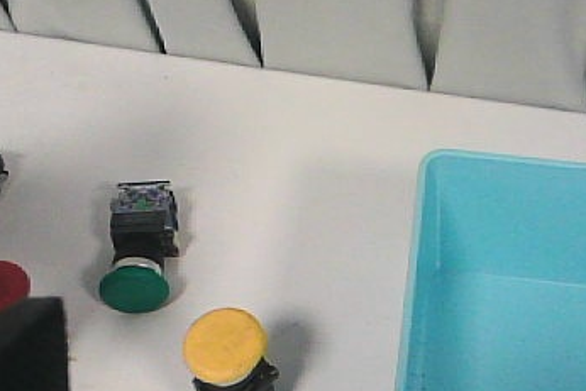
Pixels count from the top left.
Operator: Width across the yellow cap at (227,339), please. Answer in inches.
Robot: roughly 1.5 inches
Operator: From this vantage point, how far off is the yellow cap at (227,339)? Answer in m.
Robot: Roughly 0.391 metres from the viewpoint.
